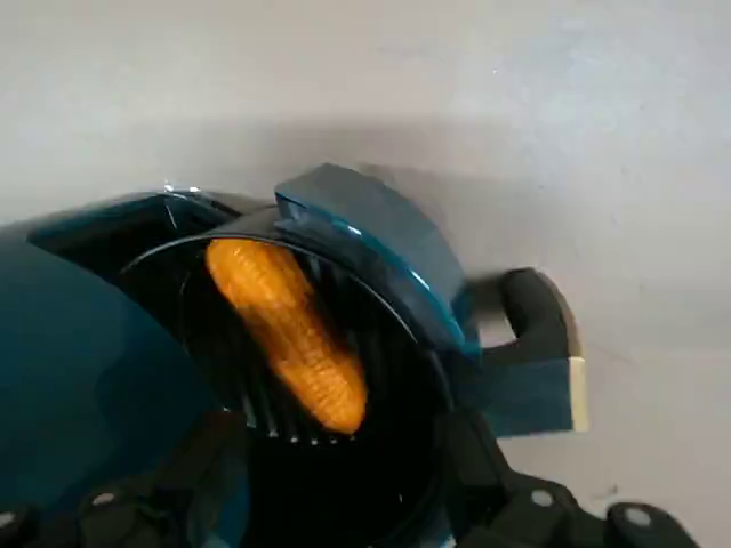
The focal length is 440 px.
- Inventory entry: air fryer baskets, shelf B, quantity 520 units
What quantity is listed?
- 520 units
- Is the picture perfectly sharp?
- No, it's a bit soft
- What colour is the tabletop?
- Light grey-beige
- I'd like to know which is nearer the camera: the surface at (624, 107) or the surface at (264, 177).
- the surface at (624, 107)
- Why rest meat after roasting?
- Resting lets the juices settle back into the meat, so less runs out when it's cut.
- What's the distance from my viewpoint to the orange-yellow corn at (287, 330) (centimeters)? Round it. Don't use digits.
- twenty-three centimetres
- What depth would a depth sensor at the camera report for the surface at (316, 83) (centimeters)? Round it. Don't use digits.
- twenty-seven centimetres
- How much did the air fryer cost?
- Can't tell from the photo
